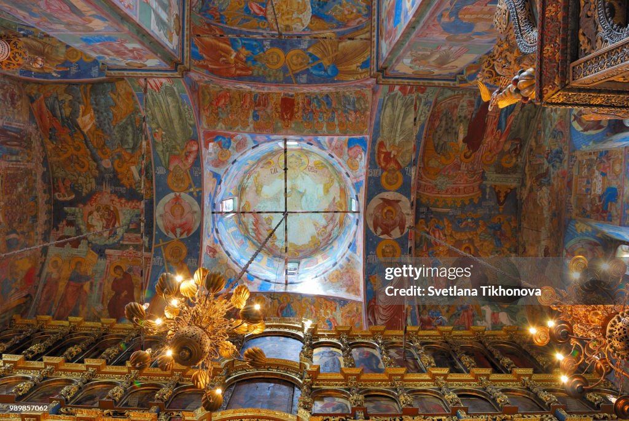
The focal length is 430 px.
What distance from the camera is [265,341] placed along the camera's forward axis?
9.35 meters

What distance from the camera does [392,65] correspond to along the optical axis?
8859 mm

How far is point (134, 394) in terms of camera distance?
292 inches

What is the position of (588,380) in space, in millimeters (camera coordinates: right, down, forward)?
(4843, 3001, 7668)

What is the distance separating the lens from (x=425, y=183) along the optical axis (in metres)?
12.0

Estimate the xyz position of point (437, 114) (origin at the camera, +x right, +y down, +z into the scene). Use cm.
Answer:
(308, -243, 1090)

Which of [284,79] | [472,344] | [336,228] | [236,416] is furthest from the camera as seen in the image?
[336,228]

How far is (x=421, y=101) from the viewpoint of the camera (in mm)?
10570

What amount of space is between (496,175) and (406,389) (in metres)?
6.93

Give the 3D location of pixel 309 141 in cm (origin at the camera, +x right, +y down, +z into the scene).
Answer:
(-13, -197, 1241)

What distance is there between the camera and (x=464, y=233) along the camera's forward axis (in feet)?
39.9

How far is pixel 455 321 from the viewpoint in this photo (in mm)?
11781

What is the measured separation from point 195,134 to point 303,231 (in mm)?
5024

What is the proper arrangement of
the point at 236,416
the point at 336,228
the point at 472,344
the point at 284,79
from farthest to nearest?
the point at 336,228 > the point at 284,79 > the point at 472,344 > the point at 236,416

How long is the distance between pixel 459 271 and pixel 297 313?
4823 millimetres

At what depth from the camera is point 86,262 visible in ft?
40.4

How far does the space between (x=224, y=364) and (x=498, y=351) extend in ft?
17.8

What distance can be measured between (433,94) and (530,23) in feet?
20.7

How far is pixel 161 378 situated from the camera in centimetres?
768

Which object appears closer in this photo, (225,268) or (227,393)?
(227,393)

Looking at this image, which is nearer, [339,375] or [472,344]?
[339,375]

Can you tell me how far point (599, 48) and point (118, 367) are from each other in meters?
8.26

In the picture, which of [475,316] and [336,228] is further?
[336,228]
